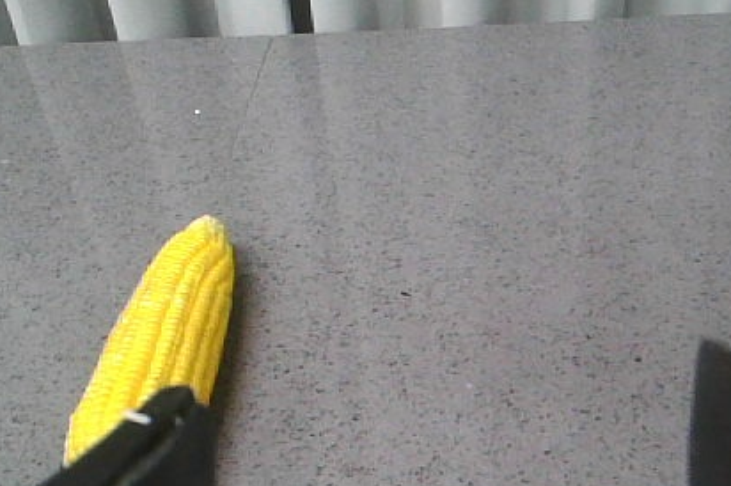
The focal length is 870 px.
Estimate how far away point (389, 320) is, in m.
0.451
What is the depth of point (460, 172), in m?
0.563
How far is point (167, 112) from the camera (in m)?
0.651
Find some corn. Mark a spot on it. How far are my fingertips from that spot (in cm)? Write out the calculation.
Where the fingertips would meet: at (462, 442), depth ≈ 11.7 cm
Corn: at (167, 337), depth ≈ 37.8 cm
Forward = object depth - fingertip depth = 37.8 - 11.7 = 26.1 cm
Right of the fingertips ≈ -12.0 cm
Down from the fingertips ≈ 2.6 cm
Straight-line distance = sqrt(forward^2 + right^2 + down^2) = sqrt(26.1^2 + (-12.0)^2 + 2.6^2) = 28.8 cm
